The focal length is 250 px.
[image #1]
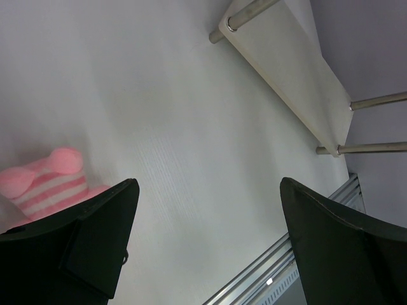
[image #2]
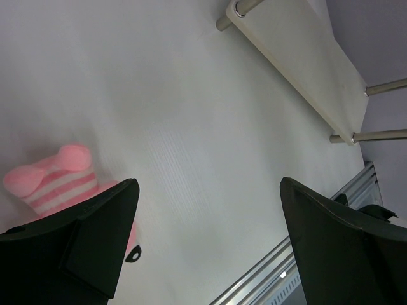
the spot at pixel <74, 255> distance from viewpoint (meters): 0.08
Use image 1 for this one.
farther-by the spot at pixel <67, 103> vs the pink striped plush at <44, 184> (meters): 0.07
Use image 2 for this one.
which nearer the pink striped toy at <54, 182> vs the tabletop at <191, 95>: pink striped toy
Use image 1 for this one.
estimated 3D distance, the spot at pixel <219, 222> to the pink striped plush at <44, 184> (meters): 0.34
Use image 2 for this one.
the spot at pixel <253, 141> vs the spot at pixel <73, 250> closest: spot at pixel <73, 250>
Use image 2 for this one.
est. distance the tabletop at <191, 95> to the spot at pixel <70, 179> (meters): 0.26
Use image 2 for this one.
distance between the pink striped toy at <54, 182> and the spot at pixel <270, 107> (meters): 0.47
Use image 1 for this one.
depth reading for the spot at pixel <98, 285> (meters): 0.10
